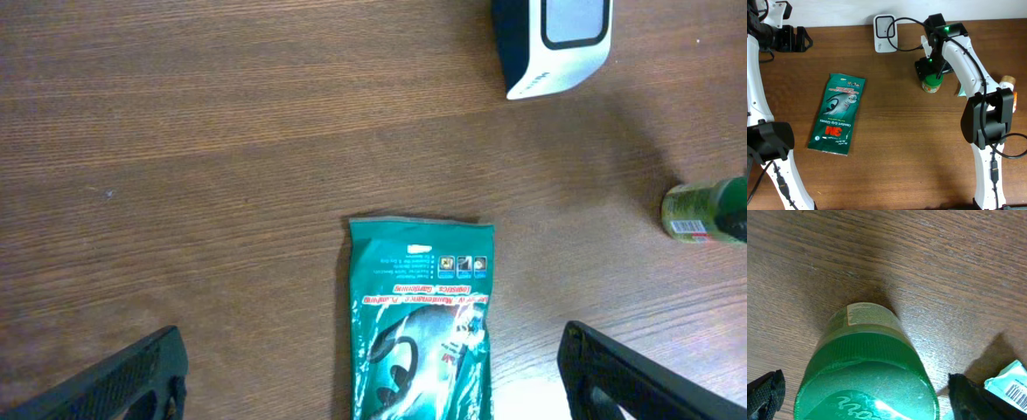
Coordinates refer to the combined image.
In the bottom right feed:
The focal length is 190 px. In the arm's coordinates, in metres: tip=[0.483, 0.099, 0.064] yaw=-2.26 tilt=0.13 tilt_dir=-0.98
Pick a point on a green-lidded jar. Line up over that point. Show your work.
Green-lidded jar: pixel (865, 376)
Going straight down, the gripper lands at: (862, 383)
Offset right in the picture ~ 0.001 m
Offset up in the picture ~ 0.016 m
Picture right, in the arm's axes = (cos(yaw), sin(yaw)) = (cos(-2.26), sin(-2.26)) = (-0.636, -0.772)
Picture up, in the arm's axes = (-sin(yaw), cos(yaw)) = (0.772, -0.636)
Move = offset right * picture right + offset up * picture up = 0.001 * (-0.636, -0.772) + 0.016 * (0.772, -0.636) = (0.012, -0.011) m
Goal = tip + move = (0.483, 0.099) + (0.012, -0.011) = (0.495, 0.088) m
Distance to move = sqrt(0.012**2 + (-0.011)**2) = 0.016 m
Lined up already (within 0.02 m)? 0.016 < 0.02, so yes
